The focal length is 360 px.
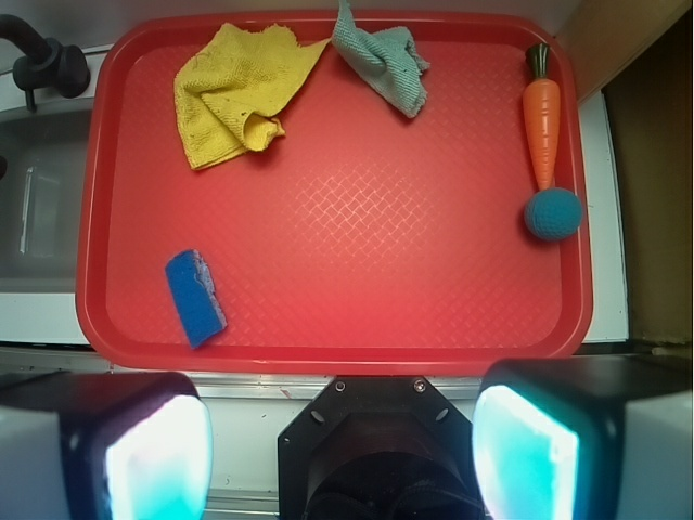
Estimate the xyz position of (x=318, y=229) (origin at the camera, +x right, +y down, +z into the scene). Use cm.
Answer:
(-0.9, -3.0, 29.9)

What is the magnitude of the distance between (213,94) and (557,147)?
0.295 m

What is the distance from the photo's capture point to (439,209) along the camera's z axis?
0.300 metres

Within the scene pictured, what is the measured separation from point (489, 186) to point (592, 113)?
0.128m

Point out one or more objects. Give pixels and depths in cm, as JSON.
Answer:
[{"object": "blue ball", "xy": [552, 213], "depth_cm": 27.1}, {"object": "crumpled yellow cloth", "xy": [238, 95], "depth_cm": 30.0}, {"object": "grey cloth", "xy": [383, 55], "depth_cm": 28.2}, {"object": "toy carrot", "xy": [541, 117], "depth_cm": 28.5}, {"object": "red tray", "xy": [348, 348], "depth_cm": 29.0}, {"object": "blue-and-white sponge", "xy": [196, 297], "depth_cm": 28.0}]

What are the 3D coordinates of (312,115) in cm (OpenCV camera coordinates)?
(-1.5, -13.0, 30.7)

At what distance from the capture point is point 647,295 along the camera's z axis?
278 mm

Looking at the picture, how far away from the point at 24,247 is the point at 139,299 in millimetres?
124

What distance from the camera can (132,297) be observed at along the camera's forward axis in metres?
0.294

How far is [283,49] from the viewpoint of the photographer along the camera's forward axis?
1.002 ft

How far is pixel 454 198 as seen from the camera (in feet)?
0.987

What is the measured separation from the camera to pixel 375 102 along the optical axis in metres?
0.308

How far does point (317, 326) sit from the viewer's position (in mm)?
292

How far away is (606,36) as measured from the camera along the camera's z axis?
0.244 meters

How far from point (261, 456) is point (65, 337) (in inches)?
7.73
